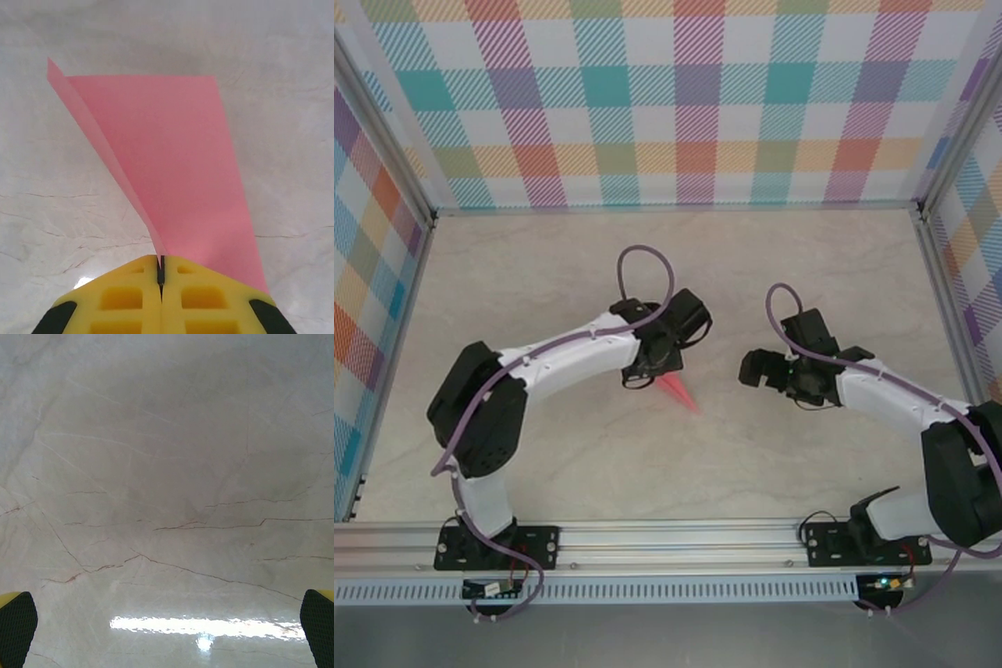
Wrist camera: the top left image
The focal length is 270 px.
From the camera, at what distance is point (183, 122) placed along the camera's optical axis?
6.36 inches

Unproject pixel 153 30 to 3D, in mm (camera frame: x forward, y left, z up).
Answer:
(160, 8, 80)

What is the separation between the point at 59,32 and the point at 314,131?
16.3cm

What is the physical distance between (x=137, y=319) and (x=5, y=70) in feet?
0.538

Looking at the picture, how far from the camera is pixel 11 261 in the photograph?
166 millimetres

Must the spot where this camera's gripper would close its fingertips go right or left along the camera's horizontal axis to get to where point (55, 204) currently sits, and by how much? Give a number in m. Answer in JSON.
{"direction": "left", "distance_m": 0.066}

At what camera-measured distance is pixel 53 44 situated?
15.9 centimetres

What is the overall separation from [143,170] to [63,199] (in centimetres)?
5.2

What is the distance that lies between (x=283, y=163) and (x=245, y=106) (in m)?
0.041

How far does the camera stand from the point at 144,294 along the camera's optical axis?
0.217ft

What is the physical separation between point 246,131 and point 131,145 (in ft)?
0.227

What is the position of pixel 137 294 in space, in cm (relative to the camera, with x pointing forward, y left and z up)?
(7.0, 0.7, -3.3)

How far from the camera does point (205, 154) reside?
16.3 cm

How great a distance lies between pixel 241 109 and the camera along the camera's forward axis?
16.3cm

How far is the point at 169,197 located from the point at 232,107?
66mm

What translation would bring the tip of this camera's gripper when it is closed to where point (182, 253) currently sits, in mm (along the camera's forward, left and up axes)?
(71, -11, -16)

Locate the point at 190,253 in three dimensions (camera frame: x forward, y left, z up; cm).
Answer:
(16.4, -1.4, -5.2)

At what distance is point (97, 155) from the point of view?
0.163 metres

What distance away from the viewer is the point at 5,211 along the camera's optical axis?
16.4 centimetres

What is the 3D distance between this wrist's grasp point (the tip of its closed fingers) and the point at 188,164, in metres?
0.080

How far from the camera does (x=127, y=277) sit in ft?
0.240

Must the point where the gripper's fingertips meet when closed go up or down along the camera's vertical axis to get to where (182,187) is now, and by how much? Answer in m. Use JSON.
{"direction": "up", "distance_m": 0.023}
